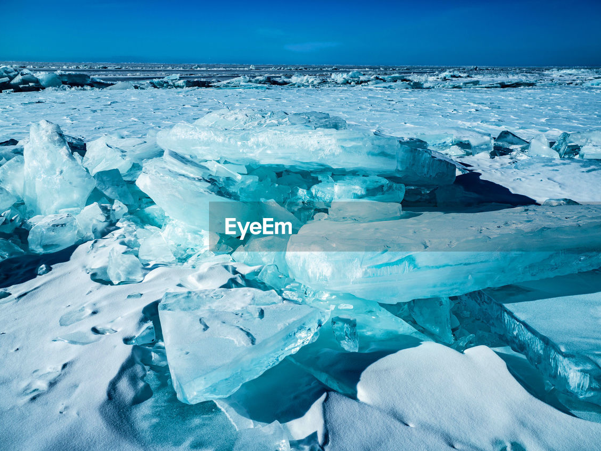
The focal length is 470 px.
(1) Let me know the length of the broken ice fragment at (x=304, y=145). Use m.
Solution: About 1.96 m
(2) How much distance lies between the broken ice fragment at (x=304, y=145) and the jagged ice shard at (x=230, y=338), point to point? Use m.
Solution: About 1.59 m
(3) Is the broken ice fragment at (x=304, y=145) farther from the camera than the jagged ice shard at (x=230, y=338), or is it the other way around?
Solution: The broken ice fragment
